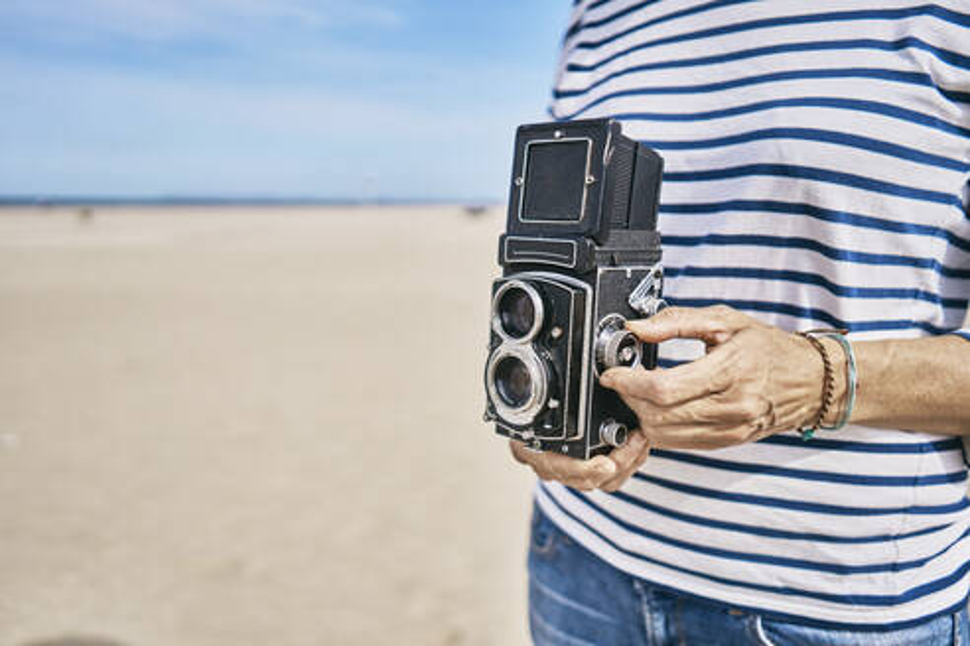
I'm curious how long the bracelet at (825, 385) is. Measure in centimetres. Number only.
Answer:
6.0
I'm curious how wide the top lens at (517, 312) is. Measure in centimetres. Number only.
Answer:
3.8
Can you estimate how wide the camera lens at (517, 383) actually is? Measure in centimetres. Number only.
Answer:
5.2
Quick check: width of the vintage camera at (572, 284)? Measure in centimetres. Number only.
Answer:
10.0
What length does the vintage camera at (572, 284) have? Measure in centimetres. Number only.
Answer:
20.3
